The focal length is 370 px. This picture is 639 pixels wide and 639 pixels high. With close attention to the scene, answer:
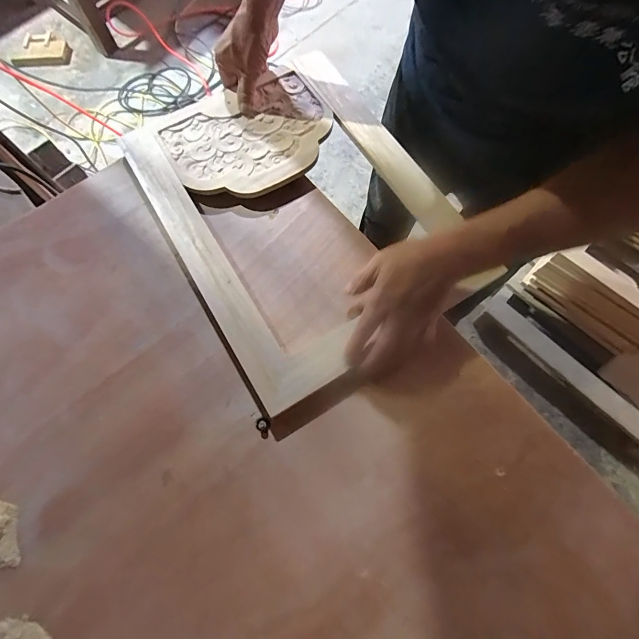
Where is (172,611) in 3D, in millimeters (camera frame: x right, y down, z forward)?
(-157, 311, 390)

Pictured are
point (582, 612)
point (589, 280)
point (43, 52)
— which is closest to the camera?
point (582, 612)

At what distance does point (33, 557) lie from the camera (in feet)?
1.291

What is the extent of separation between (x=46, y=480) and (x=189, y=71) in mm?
1923

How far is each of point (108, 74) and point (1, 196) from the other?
5.546ft

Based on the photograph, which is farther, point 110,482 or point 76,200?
point 76,200

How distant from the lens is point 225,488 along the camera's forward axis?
16.73 inches

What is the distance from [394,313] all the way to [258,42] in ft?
1.396

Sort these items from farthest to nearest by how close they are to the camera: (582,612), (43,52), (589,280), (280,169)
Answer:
(43,52) → (589,280) → (280,169) → (582,612)

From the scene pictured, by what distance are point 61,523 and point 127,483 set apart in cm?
7.7

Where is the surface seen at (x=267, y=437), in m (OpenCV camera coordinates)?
(-0.062, 0.140, 0.436)

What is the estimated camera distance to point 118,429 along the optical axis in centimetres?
43.5

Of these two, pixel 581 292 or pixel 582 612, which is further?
pixel 581 292

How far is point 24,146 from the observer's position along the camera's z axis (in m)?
1.618

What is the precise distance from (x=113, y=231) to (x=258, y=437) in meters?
0.360

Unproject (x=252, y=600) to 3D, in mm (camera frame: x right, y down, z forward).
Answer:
(-71, 299, 390)

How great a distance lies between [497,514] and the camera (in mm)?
411

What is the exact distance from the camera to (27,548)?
15.65 inches

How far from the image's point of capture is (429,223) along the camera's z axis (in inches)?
20.26

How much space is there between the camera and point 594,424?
3.973 ft

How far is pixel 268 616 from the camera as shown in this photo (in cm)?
38.4

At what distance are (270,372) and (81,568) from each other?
0.286 m

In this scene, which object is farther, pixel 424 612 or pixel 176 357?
pixel 176 357
